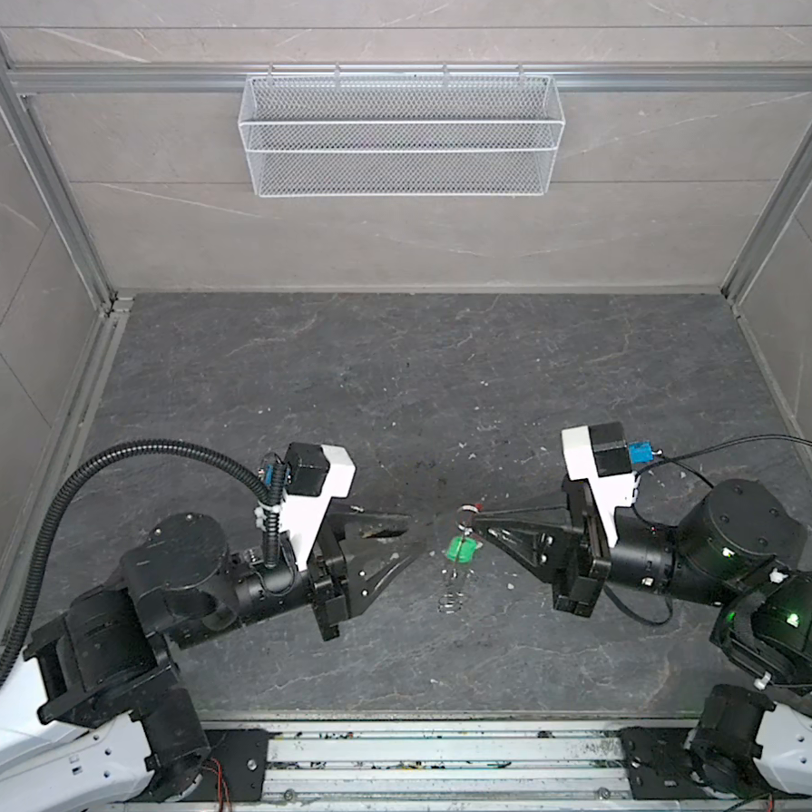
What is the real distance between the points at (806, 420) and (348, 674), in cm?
84.0
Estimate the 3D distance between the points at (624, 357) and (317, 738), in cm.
75.3
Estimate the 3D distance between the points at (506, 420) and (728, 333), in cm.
45.5
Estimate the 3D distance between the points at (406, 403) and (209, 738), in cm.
53.2
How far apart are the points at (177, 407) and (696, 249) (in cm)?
94.6
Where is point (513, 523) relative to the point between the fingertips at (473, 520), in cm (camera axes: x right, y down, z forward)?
3.1, -0.2, -1.7
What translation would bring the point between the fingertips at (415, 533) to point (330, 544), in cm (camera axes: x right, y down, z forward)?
-6.8, -0.6, -5.6
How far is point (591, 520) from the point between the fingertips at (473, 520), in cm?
9.5
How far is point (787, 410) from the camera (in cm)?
112.7
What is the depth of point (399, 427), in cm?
104.6
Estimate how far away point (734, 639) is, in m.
0.50
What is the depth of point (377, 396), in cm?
108.5
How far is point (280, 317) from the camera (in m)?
1.20
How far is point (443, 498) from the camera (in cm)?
97.1
